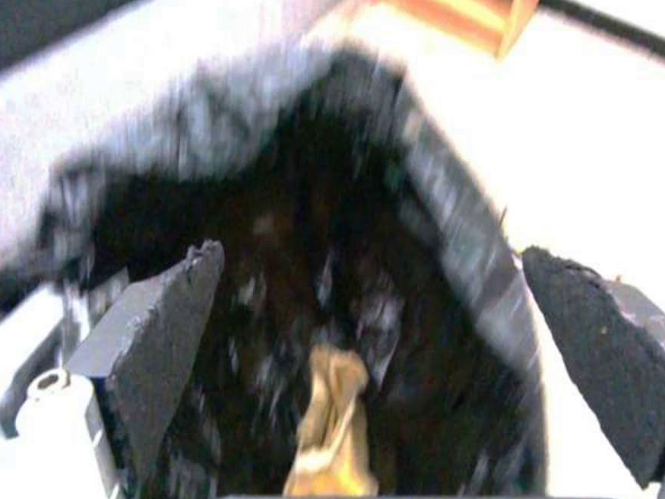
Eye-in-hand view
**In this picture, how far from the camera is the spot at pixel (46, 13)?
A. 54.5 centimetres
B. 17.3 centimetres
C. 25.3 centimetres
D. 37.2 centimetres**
A

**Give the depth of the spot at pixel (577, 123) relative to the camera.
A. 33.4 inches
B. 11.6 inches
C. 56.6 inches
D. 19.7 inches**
A

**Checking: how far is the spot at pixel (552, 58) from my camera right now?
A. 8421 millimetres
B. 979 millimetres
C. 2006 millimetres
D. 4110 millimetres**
B

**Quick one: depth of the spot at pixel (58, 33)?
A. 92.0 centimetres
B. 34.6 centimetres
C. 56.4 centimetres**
C

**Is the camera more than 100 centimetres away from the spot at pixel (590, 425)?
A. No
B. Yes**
A

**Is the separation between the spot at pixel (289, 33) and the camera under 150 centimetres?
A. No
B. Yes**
B

